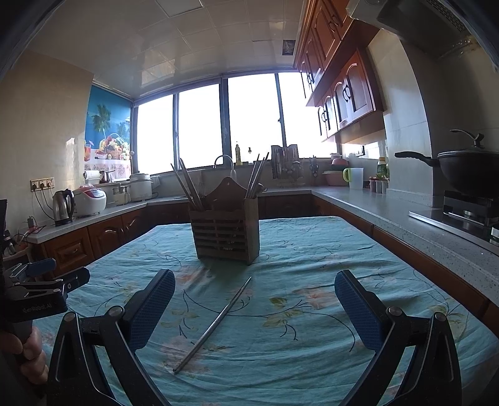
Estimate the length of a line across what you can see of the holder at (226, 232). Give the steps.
Physical span: about 19.1 cm
Edges: (223, 259), (225, 177)
Span in the image = sqrt((225 - 223)^2 + (259 - 177)^2) = 82 px
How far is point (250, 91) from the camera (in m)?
1.980
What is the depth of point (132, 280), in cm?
32.6
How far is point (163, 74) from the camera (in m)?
1.667
